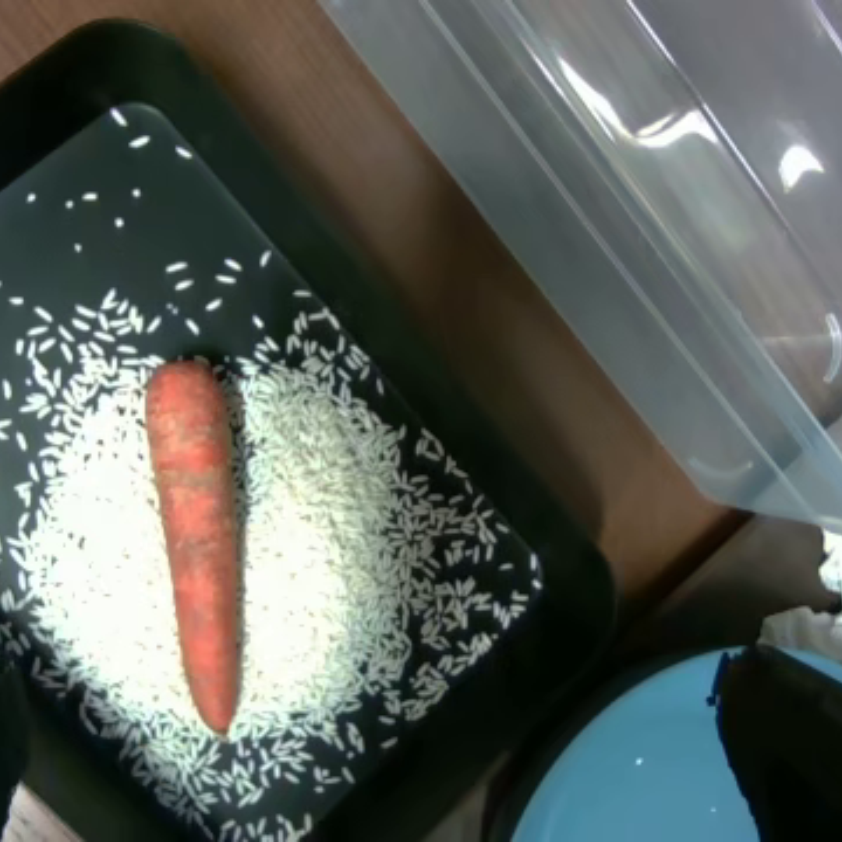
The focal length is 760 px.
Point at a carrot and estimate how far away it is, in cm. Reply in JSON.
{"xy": [183, 405], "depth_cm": 25.3}
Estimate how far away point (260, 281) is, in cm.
28.3
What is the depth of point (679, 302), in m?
0.23
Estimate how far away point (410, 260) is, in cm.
30.0
